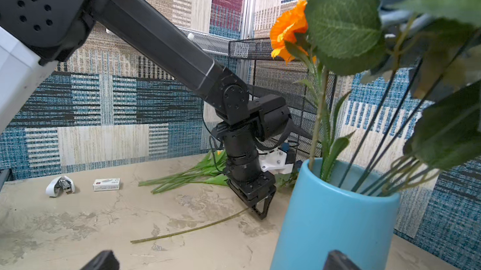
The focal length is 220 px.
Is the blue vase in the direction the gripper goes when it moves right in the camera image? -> yes
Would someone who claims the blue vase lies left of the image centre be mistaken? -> yes
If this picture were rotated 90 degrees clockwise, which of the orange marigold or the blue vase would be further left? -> the blue vase
